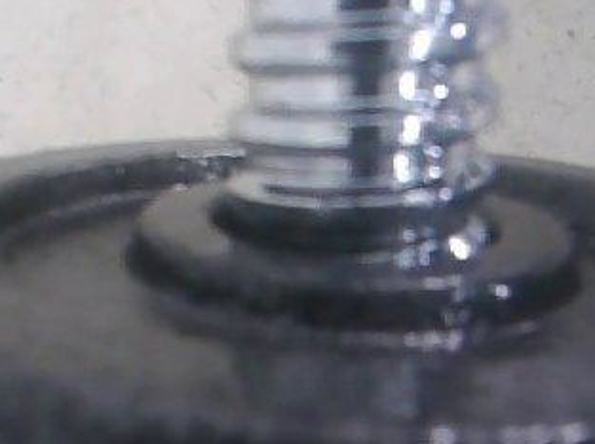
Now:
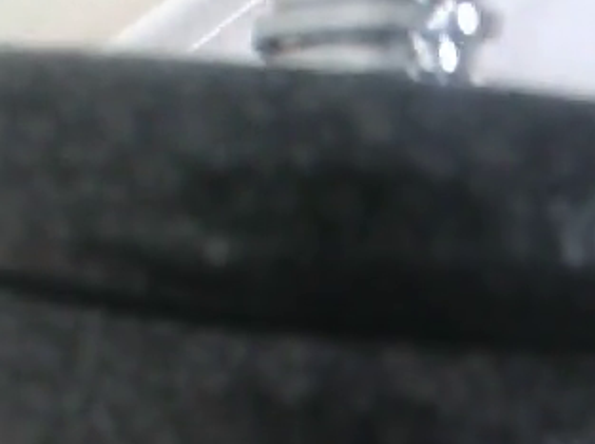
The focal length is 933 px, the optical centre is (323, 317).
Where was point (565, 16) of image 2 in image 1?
out of view
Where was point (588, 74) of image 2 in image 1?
out of view
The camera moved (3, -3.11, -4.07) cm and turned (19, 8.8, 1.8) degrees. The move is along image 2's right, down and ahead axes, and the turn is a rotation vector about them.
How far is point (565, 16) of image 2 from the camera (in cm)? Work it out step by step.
Same point in image 1: out of view, so can't triangulate
Depth by eye ~ 28.6 cm
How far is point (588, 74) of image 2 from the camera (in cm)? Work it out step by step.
Same point in image 1: out of view, so can't triangulate
Depth by eye ~ 27.9 cm
